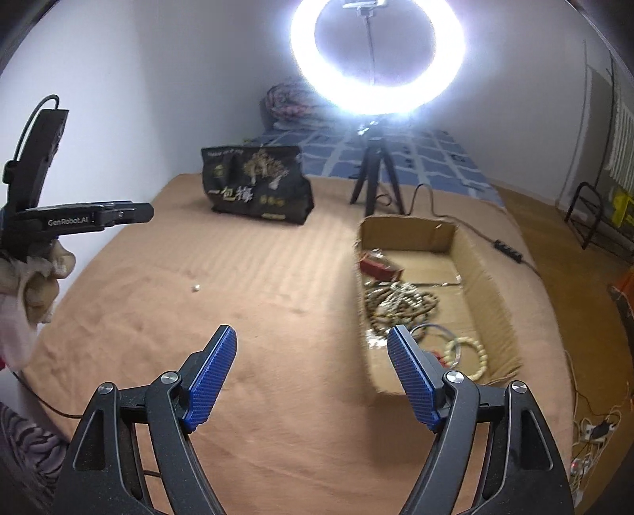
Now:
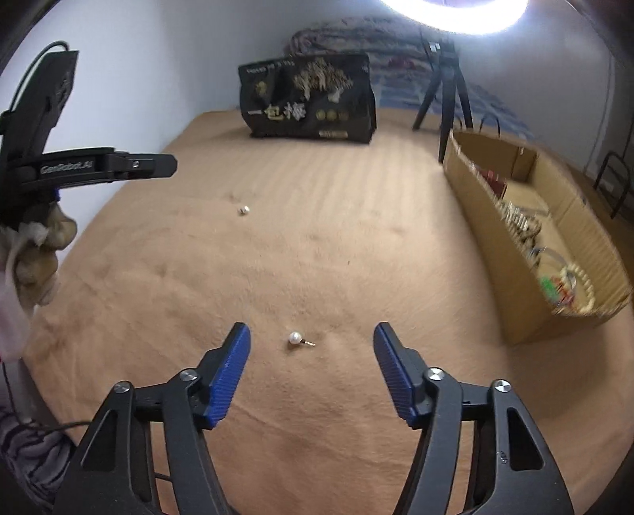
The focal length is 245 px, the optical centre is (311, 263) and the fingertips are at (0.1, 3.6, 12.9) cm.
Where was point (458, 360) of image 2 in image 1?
[321, 411]
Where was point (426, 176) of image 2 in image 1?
[340, 258]
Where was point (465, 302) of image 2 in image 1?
[335, 370]
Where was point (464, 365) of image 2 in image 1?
[325, 415]
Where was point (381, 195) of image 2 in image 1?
[295, 279]
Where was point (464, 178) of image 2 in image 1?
[357, 267]
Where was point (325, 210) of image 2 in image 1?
[249, 293]
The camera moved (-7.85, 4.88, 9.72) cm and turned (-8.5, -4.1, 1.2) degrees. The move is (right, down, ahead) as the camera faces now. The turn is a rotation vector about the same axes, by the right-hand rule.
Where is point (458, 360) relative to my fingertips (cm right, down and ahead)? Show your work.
In image 1: (321, 411)
Lens distortion: too large to triangulate
Depth by eye ≈ 14.6 cm
Right of the camera ≈ 10.8 cm
Down from the camera ≈ 7.1 cm
From the fingertips = (right, down, depth) - fingertips = (10.8, 7.1, 14.6) - (0.1, 3.6, 12.9) = (10.7, 3.5, 1.7) cm
Would closing now pinch that exact spot? no
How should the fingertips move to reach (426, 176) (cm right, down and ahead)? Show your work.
In image 1: (340, 258)
Lens distortion: too large to triangulate
Depth by eye ≈ 28.2 cm
Right of the camera ≈ 15.1 cm
Down from the camera ≈ -11.4 cm
From the fingertips = (right, down, depth) - fingertips = (15.1, -11.4, 28.2) - (0.1, 3.6, 12.9) = (15.0, -15.0, 15.3) cm
Would closing now pinch that exact spot? no
